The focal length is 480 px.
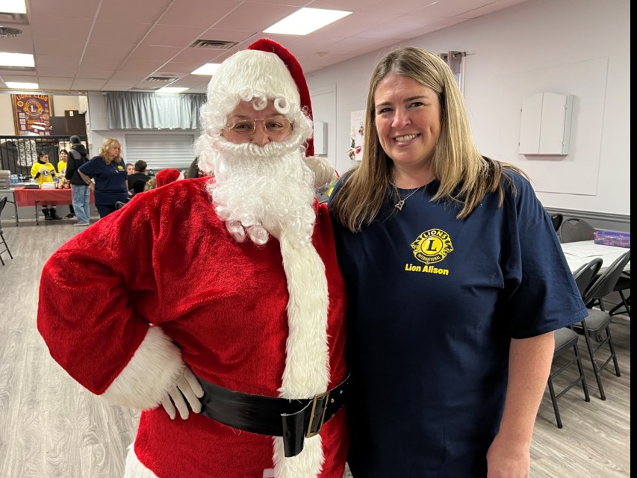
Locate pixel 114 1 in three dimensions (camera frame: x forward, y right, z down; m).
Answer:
(4.72, -2.03, -2.36)

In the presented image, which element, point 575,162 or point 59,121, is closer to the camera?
point 575,162

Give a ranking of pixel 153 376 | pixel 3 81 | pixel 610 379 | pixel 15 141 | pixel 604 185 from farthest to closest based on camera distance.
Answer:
1. pixel 15 141
2. pixel 3 81
3. pixel 604 185
4. pixel 610 379
5. pixel 153 376

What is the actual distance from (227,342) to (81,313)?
30 centimetres

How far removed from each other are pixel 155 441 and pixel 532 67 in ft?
17.2

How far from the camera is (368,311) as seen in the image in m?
1.20

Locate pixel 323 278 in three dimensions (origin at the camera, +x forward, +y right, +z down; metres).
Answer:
(1.15, 0.01, 0.10)

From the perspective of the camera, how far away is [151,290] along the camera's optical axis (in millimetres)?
1078

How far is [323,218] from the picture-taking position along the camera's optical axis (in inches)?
53.1

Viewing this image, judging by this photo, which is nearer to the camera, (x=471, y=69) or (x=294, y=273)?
(x=294, y=273)

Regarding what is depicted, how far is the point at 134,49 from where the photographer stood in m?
6.96

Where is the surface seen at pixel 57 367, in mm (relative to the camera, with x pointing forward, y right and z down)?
(3420, -1886, 924)

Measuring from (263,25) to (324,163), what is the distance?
5.05 meters

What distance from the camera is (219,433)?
1.09 metres

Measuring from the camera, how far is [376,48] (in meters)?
7.23

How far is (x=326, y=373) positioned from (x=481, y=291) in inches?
16.2

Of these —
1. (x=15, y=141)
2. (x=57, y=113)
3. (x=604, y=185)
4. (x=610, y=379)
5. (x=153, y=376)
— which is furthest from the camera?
(x=57, y=113)

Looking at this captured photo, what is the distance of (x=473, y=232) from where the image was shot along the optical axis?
1.16 metres

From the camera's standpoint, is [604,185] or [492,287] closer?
[492,287]

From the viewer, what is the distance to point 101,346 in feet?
3.33

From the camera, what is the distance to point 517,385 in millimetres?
1174

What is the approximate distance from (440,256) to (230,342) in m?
0.53

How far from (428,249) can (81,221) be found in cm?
949
